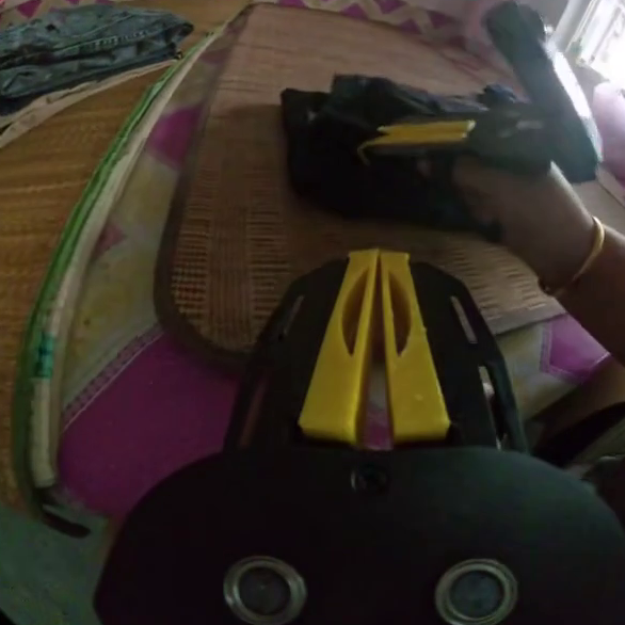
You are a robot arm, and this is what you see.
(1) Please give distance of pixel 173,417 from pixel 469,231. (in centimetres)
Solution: 34 cm
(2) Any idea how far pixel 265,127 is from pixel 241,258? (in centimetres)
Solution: 23 cm
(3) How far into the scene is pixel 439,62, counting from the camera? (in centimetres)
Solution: 87 cm
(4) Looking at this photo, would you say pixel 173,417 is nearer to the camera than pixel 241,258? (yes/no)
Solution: yes
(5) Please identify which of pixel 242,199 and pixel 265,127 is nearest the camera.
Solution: pixel 242,199
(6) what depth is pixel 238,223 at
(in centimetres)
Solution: 27 cm
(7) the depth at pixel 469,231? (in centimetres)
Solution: 31 cm
